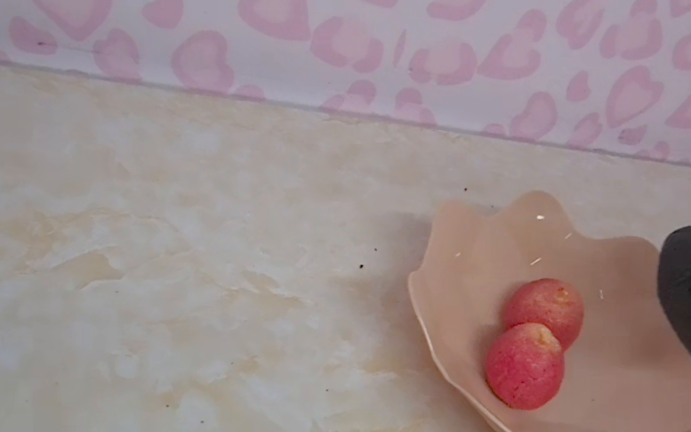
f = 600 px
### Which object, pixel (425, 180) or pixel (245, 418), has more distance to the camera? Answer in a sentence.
Of pixel (425, 180) and pixel (245, 418), the one farther from the camera is pixel (425, 180).

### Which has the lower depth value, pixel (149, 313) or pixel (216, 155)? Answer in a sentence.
Comparing how far pixel (149, 313) and pixel (216, 155) are from the camera, the nearer is pixel (149, 313).

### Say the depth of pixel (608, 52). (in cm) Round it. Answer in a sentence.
The camera depth at pixel (608, 52) is 68 centimetres.

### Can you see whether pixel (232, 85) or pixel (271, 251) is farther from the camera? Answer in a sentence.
Comparing pixel (271, 251) and pixel (232, 85), the more distant object is pixel (232, 85).

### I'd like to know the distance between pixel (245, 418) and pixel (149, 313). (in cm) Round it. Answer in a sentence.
In the real scene, pixel (245, 418) and pixel (149, 313) are separated by 9 centimetres, point to point.

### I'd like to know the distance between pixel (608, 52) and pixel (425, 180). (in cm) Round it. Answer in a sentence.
A string stretched from pixel (608, 52) to pixel (425, 180) would measure 28 centimetres.

